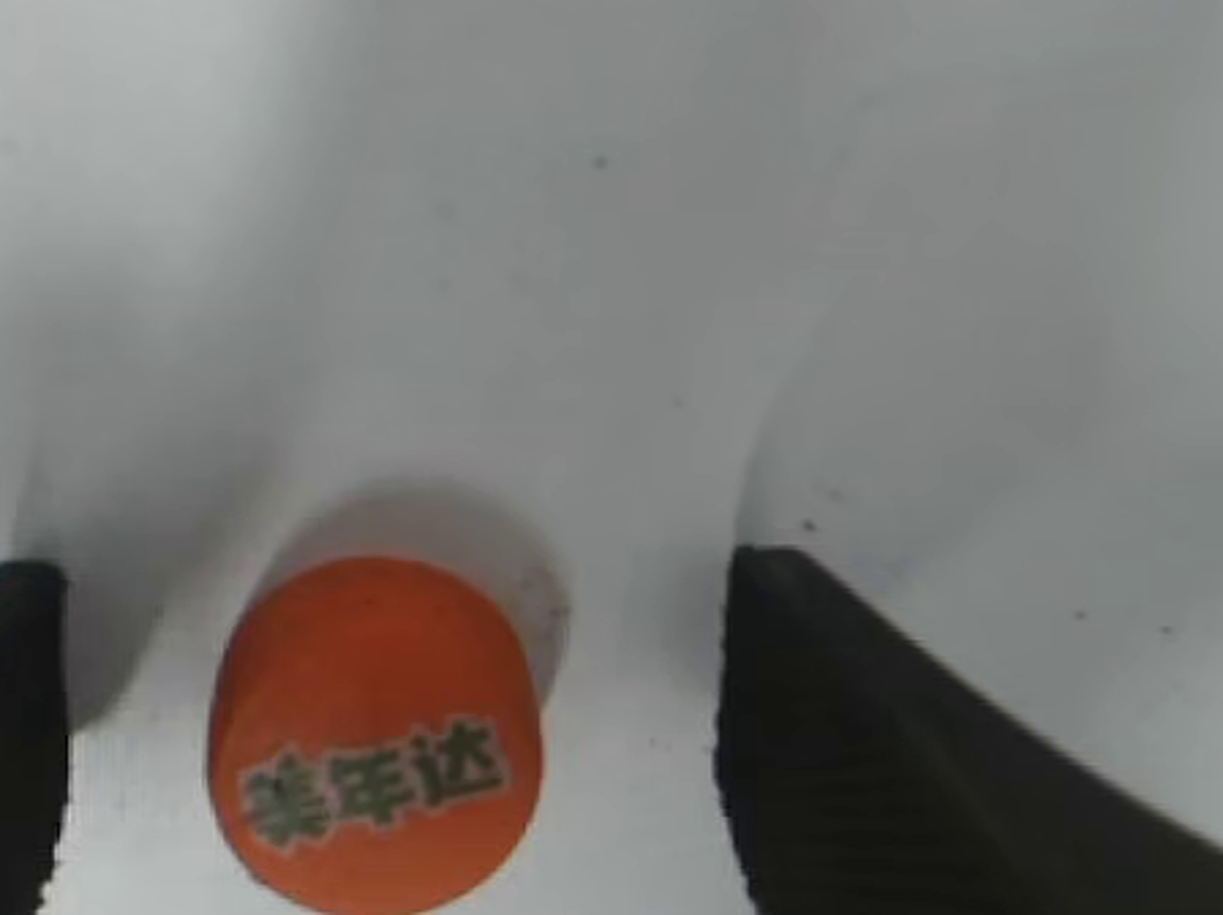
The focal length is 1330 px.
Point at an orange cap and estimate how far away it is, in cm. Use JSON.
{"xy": [374, 728], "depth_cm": 10.4}
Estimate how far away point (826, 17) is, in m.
0.105
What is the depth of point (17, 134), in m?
0.107
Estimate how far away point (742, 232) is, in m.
0.110
